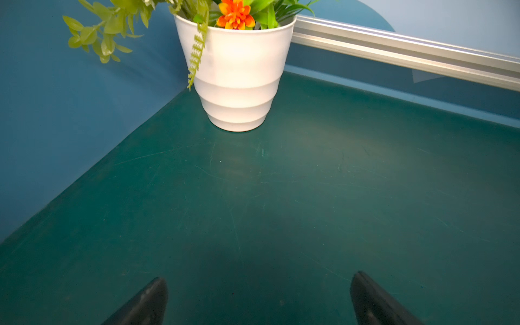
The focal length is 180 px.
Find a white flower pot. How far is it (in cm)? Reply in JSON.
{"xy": [242, 62], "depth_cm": 17.0}
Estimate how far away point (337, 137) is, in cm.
25.9
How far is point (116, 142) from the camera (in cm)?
23.7
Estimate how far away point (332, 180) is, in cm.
21.4
